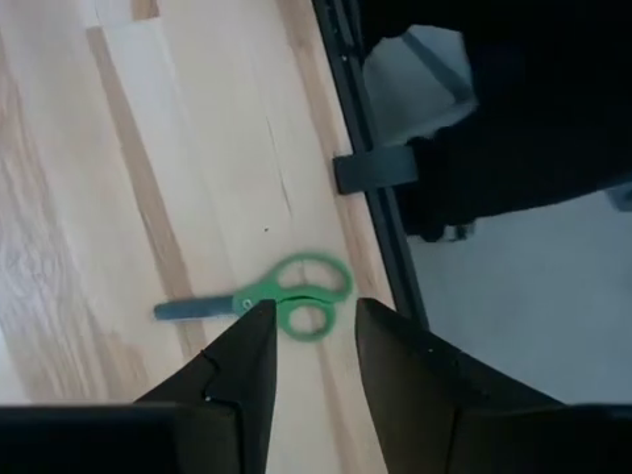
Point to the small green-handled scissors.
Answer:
[281, 296]

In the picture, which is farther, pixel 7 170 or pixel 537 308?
pixel 537 308

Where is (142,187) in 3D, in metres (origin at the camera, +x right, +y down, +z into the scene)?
(-0.105, -0.030, 0.250)

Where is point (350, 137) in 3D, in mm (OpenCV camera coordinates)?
(23, -67, 292)

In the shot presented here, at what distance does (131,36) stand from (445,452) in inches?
10.76

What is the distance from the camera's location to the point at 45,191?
232 millimetres

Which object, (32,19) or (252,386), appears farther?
(32,19)

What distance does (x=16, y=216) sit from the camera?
22.7 cm

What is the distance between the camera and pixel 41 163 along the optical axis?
0.760ft

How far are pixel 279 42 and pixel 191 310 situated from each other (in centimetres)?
18.1

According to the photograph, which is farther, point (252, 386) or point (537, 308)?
point (537, 308)

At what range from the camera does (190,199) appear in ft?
0.848

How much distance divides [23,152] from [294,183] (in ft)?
0.527

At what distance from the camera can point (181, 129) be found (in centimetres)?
25.7

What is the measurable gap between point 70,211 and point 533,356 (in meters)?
1.547

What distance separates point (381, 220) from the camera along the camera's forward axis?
299mm

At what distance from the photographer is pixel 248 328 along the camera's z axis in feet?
0.270

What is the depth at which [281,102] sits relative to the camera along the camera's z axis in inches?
10.92
